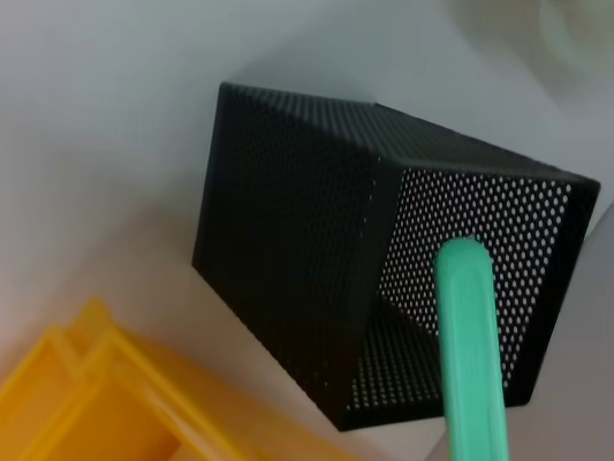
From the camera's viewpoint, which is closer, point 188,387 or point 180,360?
point 188,387

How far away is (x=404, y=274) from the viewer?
0.855 ft

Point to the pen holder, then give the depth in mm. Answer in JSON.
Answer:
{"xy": [289, 258], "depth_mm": 200}

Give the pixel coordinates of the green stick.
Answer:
[474, 372]

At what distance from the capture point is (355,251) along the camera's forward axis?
17.3 cm

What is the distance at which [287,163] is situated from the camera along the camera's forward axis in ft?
0.667

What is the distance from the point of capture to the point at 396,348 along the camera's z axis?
230 mm

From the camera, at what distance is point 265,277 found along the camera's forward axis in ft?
0.700

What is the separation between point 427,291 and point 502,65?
120 millimetres

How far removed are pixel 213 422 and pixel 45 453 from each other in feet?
0.160

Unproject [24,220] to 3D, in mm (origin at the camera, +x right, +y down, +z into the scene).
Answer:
(-92, -3, 229)

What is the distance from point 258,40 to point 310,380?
123 millimetres

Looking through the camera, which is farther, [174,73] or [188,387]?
[174,73]

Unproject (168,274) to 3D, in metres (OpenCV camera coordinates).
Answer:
(-0.052, 0.017, 0.263)

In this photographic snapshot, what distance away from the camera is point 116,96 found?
0.751ft

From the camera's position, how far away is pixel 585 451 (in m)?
0.334

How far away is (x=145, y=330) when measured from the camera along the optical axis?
0.266 metres

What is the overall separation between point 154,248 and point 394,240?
0.295 ft

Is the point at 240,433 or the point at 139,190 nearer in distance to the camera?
the point at 240,433
